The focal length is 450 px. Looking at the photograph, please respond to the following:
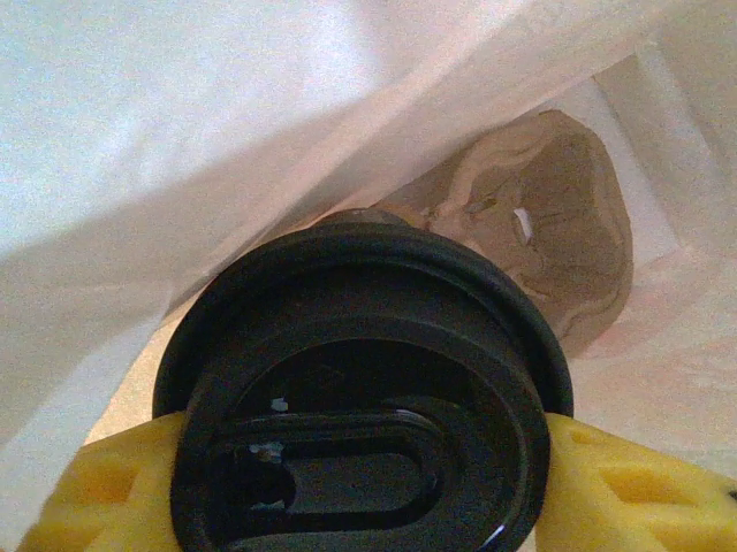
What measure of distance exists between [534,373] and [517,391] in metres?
0.021

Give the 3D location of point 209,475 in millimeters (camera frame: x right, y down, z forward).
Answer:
(-28, 35, 77)

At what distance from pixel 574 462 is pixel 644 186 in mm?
223

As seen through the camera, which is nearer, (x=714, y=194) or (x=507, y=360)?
(x=507, y=360)

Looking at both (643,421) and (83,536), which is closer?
(83,536)

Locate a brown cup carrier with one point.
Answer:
(554, 237)

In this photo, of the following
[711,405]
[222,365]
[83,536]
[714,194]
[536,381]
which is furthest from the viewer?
[711,405]

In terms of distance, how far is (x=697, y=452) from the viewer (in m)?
0.276

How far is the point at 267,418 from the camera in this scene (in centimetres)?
7.8

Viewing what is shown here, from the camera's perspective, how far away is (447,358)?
0.078 metres

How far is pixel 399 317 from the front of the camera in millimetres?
72

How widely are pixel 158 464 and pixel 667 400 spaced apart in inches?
11.69

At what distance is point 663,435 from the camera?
27.6 cm

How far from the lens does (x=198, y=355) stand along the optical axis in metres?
0.091

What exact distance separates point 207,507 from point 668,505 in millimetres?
72

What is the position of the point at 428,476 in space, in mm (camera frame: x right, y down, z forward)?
(10, 38, 83)

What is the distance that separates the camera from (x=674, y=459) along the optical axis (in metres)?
0.073

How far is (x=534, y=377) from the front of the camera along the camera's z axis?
0.095 metres
